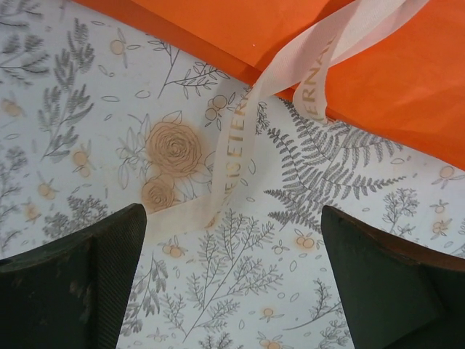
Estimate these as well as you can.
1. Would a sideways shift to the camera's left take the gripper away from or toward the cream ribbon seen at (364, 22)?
Away from
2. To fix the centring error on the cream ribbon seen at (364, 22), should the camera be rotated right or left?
Right
